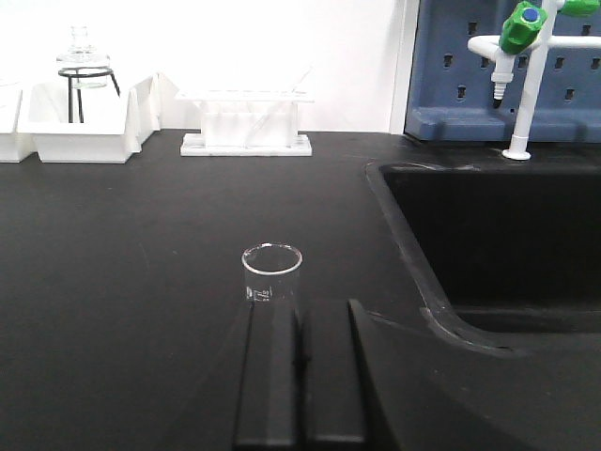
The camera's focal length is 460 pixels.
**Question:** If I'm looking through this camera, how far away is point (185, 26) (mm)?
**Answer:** Estimated at 827 mm.

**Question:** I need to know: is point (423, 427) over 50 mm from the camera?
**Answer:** yes

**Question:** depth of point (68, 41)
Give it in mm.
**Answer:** It's 832 mm away.

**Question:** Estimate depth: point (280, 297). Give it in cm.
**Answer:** I'd estimate 36.4 cm.

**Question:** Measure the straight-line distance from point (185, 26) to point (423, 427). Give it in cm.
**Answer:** That's roughly 86.3 cm.

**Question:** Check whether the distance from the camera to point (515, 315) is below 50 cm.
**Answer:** no

